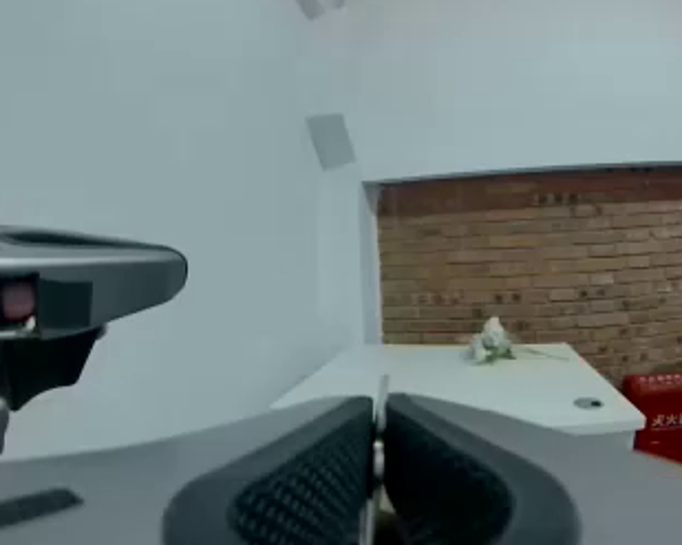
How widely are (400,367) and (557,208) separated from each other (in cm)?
93.6

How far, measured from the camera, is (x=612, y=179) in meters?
1.12

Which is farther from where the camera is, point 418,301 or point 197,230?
point 418,301

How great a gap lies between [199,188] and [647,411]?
5.492ft

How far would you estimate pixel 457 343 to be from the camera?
137.6 cm

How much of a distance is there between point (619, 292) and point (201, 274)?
1.53 m

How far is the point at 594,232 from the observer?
1.16 metres

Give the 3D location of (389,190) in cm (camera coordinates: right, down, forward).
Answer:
(21.7, -36.6, 145.2)

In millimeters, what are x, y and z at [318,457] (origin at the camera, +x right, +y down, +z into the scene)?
(-6, 48, 82)

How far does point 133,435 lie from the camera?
53.9 cm

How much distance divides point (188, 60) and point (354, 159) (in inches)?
29.84

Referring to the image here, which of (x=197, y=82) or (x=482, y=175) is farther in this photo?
(x=482, y=175)

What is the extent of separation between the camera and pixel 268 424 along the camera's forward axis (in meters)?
0.09

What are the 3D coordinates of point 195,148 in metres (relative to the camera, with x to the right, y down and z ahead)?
(-0.335, -0.272, 0.698)

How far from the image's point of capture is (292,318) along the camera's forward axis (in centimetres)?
110.3

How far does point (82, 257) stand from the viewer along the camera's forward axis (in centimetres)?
11.7

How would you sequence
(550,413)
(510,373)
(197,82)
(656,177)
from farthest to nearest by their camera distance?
(656,177)
(510,373)
(197,82)
(550,413)

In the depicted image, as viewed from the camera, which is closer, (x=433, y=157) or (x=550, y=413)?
(x=550, y=413)

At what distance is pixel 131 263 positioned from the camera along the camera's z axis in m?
0.14

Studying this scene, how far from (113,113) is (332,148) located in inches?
34.30

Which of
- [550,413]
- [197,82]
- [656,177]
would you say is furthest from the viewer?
[656,177]

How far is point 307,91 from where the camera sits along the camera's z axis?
1178 mm

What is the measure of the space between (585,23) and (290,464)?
1771mm
